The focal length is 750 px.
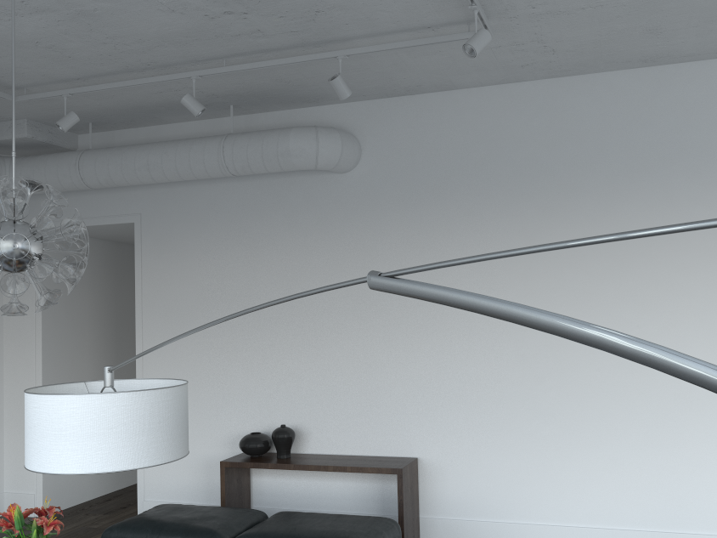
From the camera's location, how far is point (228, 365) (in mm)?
5899

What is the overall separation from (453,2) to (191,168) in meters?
2.55

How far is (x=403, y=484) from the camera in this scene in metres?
4.94

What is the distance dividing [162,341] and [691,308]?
13.0ft

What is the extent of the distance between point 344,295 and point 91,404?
12.2ft

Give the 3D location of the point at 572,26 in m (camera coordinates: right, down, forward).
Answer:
(1.20, -1.36, 4.21)

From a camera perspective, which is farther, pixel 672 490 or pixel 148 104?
pixel 148 104

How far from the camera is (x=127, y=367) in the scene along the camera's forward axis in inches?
299

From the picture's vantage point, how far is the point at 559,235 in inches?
200

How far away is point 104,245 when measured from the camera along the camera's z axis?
7.35m

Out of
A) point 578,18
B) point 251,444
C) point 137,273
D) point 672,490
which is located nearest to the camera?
point 578,18

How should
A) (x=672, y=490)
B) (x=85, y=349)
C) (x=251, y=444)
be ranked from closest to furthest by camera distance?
(x=672, y=490), (x=251, y=444), (x=85, y=349)

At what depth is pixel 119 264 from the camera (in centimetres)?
755

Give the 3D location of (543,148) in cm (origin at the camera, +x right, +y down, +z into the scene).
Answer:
(127, -83, 514)

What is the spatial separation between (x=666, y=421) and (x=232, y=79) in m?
3.62

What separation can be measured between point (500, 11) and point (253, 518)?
10.6 feet

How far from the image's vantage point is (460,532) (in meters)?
5.20

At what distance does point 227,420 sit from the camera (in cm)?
588

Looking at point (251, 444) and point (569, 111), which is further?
point (251, 444)

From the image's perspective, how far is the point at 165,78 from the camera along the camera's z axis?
188 inches

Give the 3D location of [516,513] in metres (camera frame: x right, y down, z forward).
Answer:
(1.08, 1.67, 5.09)

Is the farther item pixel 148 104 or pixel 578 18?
pixel 148 104

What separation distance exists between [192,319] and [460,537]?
2.64 m
